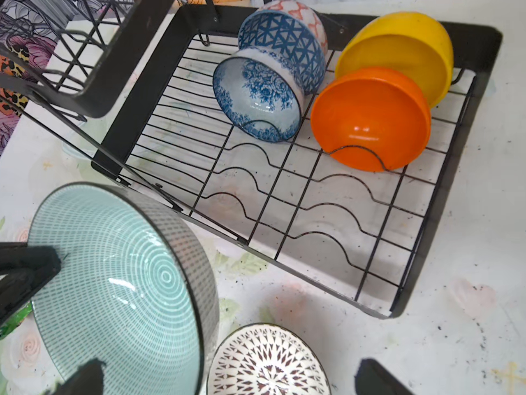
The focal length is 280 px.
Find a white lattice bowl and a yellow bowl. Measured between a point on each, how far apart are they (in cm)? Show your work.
White lattice bowl: pixel (270, 387), depth ≈ 29.1 cm
Yellow bowl: pixel (398, 49), depth ≈ 27.3 cm
Offset across the image ≈ 34.5 cm
Depth offset = 29.1 − 27.3 = 1.8 cm
Total distance = √(offset across the image² + depth offset²) = √(34.5² + 1.8²) = 34.5 cm
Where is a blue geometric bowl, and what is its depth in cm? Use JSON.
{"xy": [287, 40], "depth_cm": 29.2}
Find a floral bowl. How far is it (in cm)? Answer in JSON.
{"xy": [258, 96], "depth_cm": 37.4}
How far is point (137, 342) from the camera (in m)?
0.167
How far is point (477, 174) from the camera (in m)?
0.296
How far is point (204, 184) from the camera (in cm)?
38.3
